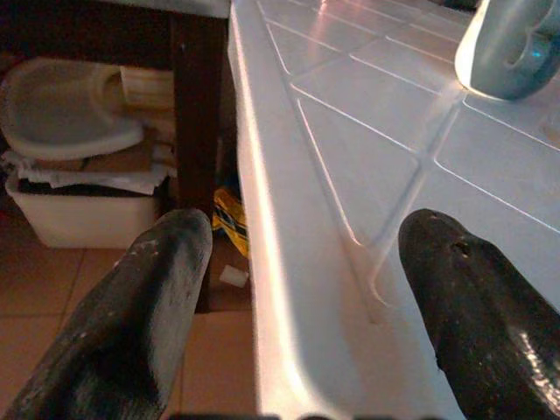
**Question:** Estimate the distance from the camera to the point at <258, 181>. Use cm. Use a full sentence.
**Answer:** Judging by eye, the point at <258, 181> is 15.9 cm from the camera.

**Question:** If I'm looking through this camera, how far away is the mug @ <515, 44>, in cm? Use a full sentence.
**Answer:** In camera coordinates, the mug @ <515, 44> has a depth of 25.3 cm.

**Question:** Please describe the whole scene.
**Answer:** Two dark gripper fingers reach in from the bottom, on either side of the edge of a pale surface marked with a tile-like pattern. A light-coloured vessel with a handle stands on the surface at the top right. To the left, below the surface, there is a brown tiled floor with a dark post, a white bin holding assorted items, and something yellow and black.

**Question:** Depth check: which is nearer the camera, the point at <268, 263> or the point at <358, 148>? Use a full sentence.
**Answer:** Of the point at <358, 148> and the point at <268, 263>, the one nearer the lens is the point at <268, 263>.

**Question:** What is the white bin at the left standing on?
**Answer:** The tiled floor

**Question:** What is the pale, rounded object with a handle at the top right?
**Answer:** It looks like a mug or a small jug.

